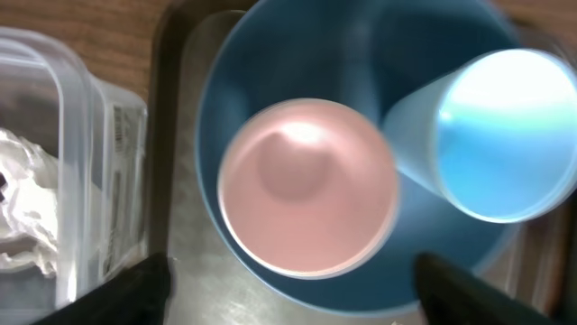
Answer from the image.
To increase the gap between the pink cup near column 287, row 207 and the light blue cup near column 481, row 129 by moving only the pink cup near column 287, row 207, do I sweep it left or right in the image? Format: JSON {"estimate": "left"}
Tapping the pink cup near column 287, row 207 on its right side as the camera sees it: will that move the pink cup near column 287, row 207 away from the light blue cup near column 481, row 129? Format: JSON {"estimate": "yes"}
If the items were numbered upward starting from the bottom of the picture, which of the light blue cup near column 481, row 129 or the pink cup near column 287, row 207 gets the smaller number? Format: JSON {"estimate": "the pink cup"}
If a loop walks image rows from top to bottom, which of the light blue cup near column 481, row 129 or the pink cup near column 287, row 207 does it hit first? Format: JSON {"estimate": "the light blue cup"}
